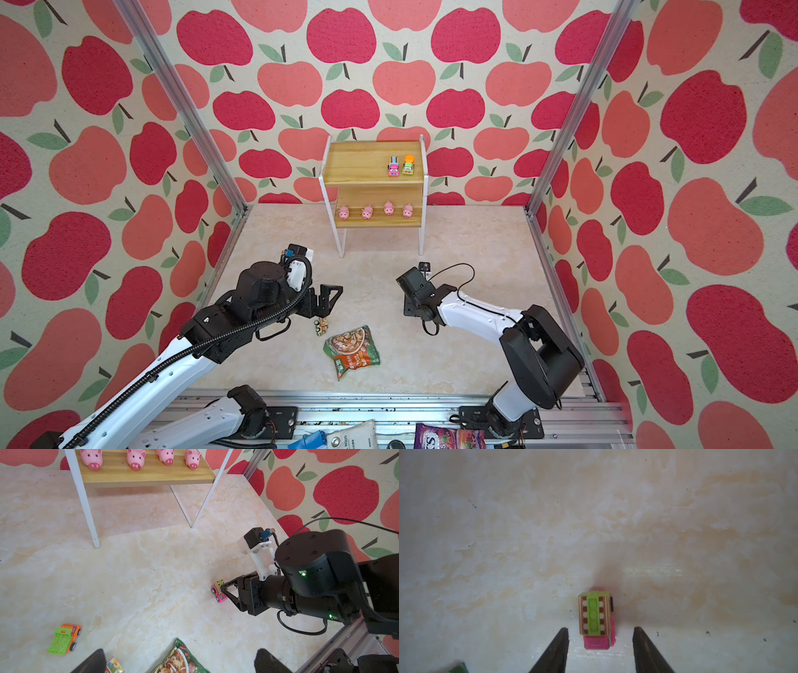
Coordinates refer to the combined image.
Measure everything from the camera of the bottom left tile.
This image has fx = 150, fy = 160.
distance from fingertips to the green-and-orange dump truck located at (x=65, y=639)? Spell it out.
twenty-six centimetres
